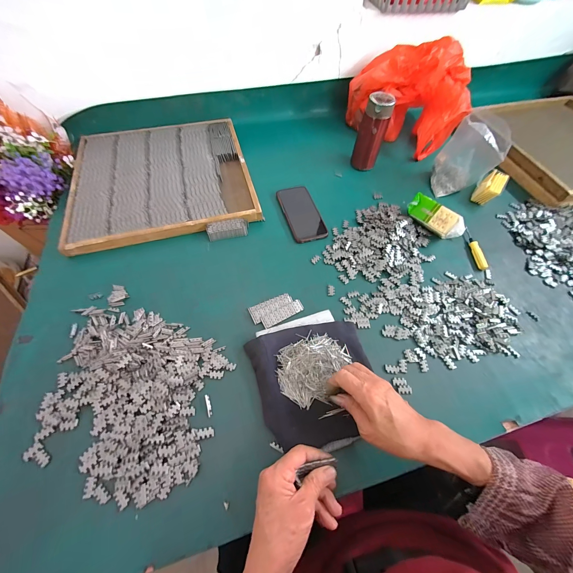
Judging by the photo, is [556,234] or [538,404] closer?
[538,404]

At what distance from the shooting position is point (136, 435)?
35.5 centimetres

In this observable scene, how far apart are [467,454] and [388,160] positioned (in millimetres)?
701

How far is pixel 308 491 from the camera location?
0.283 metres

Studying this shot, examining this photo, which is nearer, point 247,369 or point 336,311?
point 247,369

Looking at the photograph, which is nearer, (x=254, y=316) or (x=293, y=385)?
(x=293, y=385)

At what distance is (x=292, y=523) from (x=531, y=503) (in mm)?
235

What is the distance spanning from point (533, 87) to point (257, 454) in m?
1.388

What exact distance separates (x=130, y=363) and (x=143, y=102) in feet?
2.248

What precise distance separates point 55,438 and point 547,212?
1015 millimetres

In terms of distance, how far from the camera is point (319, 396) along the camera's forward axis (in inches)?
15.32

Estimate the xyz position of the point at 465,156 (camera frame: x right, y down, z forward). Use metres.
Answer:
(0.417, -0.303, 0.607)

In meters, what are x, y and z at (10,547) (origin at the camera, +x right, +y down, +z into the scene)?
(-0.319, 0.303, 0.302)

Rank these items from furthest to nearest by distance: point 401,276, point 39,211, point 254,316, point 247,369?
1. point 39,211
2. point 401,276
3. point 254,316
4. point 247,369

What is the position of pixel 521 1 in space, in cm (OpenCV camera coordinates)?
(66.6, -80.7, 73.8)

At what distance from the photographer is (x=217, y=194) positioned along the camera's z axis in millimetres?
586

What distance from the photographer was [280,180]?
63.8cm

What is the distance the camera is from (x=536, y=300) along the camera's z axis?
503 millimetres

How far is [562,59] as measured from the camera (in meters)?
0.850

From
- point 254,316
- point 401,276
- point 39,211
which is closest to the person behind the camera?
point 254,316

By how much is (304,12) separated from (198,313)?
76.1 cm

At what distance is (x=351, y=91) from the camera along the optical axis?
73.3 centimetres

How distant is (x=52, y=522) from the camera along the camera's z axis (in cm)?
31.5
